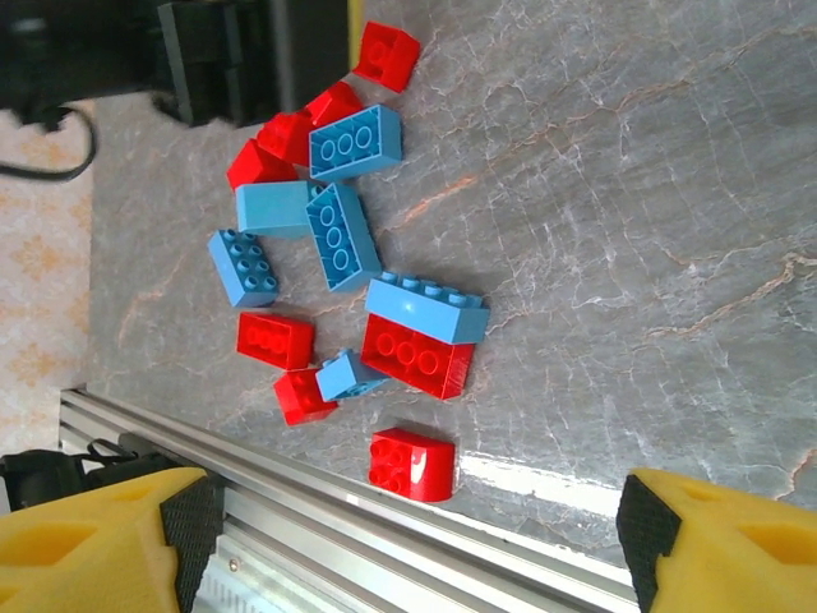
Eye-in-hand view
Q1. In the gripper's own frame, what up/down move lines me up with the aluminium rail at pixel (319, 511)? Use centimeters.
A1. down by 22 cm

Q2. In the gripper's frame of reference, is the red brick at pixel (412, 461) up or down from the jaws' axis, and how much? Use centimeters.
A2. down by 13 cm

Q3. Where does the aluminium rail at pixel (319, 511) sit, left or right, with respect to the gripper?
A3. left

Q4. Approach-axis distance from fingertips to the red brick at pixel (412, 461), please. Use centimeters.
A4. 15 cm

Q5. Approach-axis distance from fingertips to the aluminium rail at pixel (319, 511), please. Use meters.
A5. 0.19 m

